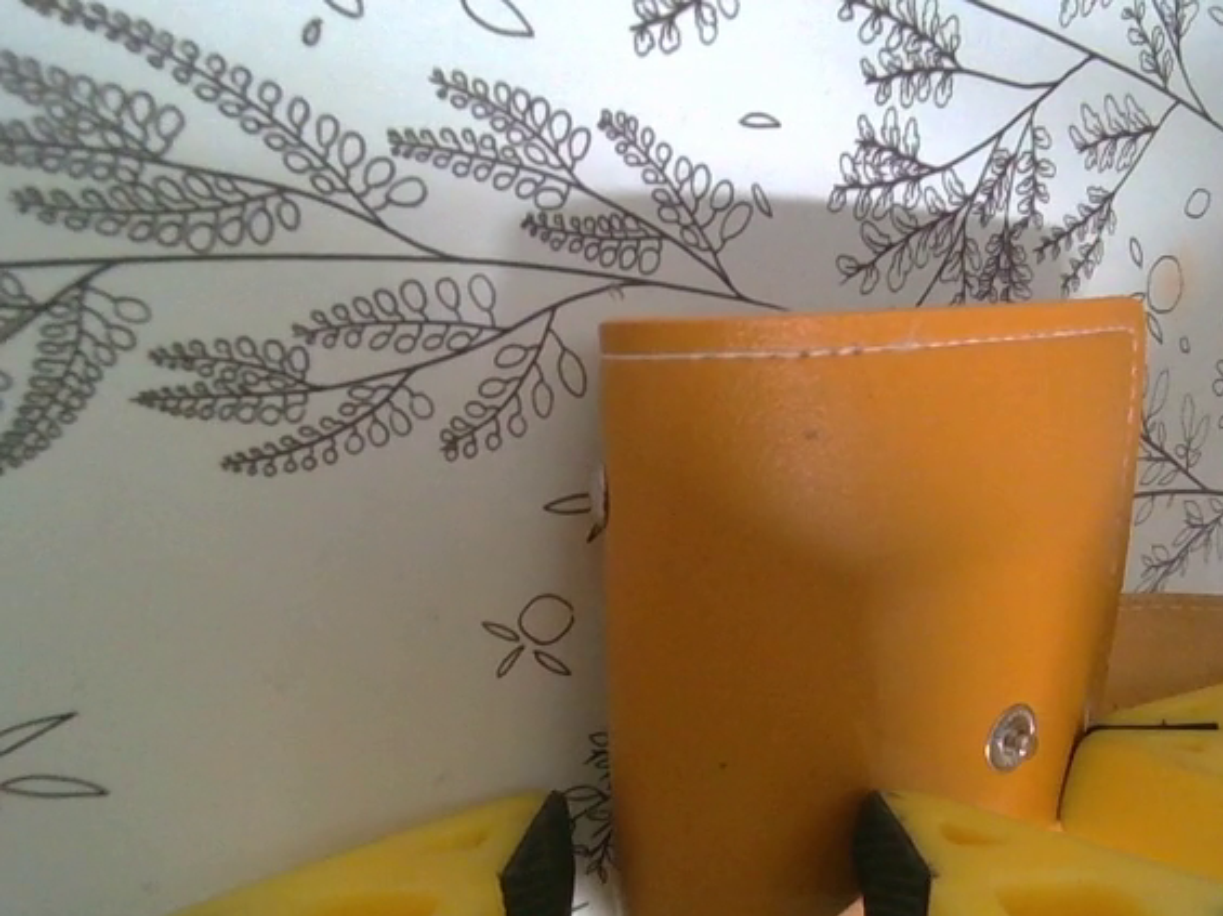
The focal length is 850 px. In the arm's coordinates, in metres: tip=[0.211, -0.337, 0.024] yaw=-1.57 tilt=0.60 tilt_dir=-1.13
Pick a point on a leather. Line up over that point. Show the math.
Leather: at (869, 529)
Where the gripper would land: (716, 829)
Gap right in the image ≈ 0.013 m
Gap up in the image ≈ 0.034 m
Image right, in the arm's axes = (cos(yaw), sin(yaw)) = (cos(-1.57), sin(-1.57)) = (0.001, -1.000)
Image up, in the arm's axes = (-sin(yaw), cos(yaw)) = (1.000, 0.001)
Move = gap right * image right + gap up * image up = 0.013 * (0.001, -1.000) + 0.034 * (1.000, 0.001) = (0.034, -0.013) m
Goal = tip + move = (0.211, -0.337) + (0.034, -0.013) = (0.245, -0.350) m
Distance to move = sqrt(0.034^2 + (-0.013)^2) = 0.036 m
Lined up to begin with (within 0.02 m)? 0.036 >= 0.02, so no
